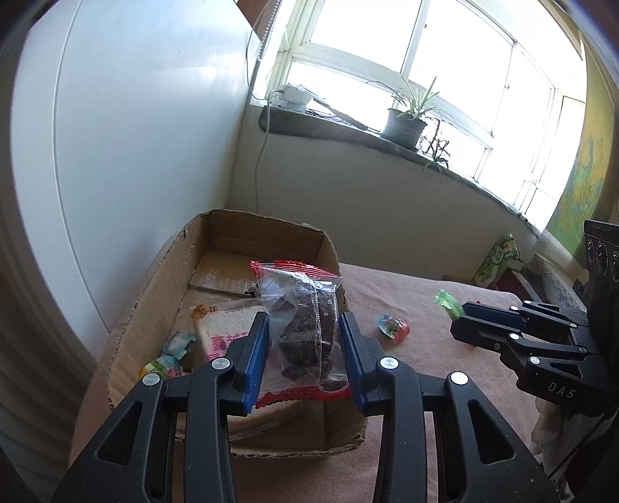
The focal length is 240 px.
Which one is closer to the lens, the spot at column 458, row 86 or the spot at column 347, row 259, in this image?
spot at column 347, row 259
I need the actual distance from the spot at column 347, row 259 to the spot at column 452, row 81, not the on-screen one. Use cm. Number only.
149.7
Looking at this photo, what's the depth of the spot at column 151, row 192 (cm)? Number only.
23.1
